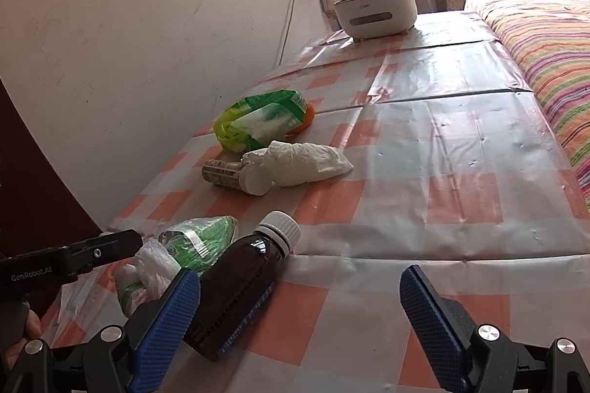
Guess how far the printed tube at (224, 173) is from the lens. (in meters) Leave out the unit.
0.324
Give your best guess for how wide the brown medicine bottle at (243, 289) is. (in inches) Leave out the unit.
1.7
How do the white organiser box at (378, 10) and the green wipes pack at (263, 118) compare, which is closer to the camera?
green wipes pack
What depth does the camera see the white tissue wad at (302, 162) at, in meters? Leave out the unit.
0.281
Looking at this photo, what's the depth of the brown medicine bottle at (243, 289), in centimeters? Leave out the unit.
18.0
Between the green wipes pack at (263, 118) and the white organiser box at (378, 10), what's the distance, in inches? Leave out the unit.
19.5
